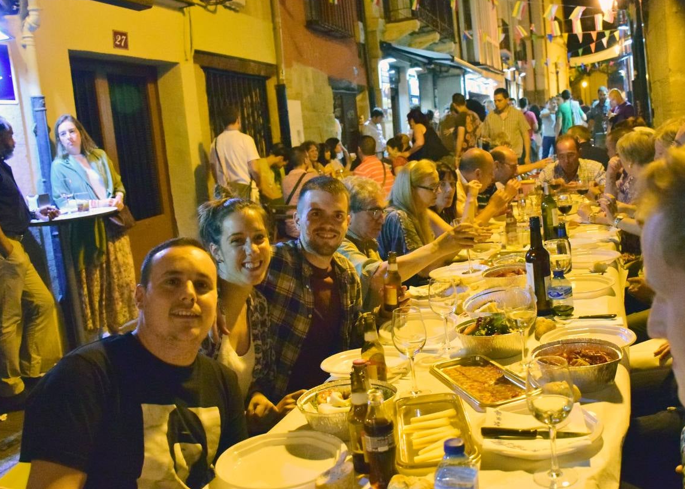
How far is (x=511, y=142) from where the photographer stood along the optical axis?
10181 millimetres

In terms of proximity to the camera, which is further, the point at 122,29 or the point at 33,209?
the point at 122,29

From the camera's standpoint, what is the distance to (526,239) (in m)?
4.62

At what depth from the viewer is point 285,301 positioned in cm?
284

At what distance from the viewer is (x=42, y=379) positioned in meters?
1.73

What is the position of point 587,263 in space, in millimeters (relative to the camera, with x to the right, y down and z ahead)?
(1334, 104, 3649)

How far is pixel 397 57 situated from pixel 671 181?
45.6 ft

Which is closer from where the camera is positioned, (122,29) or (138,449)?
(138,449)

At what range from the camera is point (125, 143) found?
6800mm

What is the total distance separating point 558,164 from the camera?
683cm

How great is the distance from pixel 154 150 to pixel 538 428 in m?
6.30

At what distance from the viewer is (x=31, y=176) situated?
533 centimetres

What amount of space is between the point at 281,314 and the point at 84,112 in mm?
4265

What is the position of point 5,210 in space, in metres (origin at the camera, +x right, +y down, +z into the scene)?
(-2.29, -0.23, 4.62)

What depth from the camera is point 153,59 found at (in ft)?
22.3

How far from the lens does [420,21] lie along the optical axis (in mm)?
13207

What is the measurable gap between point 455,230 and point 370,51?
10065mm

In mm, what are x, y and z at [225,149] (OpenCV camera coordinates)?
(-1253, -1019, 7242)

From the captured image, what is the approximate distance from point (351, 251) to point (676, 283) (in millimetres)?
2472

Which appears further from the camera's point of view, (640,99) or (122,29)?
(640,99)

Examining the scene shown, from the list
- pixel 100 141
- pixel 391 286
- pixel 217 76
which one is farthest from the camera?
pixel 217 76

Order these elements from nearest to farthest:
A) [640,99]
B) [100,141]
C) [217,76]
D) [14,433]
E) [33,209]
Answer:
[14,433]
[33,209]
[100,141]
[217,76]
[640,99]

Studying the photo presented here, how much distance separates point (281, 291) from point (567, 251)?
155cm
